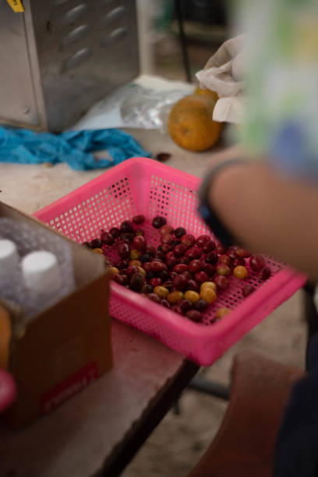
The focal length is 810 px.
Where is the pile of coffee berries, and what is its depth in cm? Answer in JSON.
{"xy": [176, 265], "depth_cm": 104.0}
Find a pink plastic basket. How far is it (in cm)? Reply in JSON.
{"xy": [178, 211], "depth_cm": 111.1}
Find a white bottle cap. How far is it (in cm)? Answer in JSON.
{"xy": [40, 272], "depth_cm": 74.3}
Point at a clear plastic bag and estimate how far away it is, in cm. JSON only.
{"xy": [134, 108], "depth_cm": 156.2}
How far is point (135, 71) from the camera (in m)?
1.68
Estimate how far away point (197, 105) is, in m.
1.35
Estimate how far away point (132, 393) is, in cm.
81.6
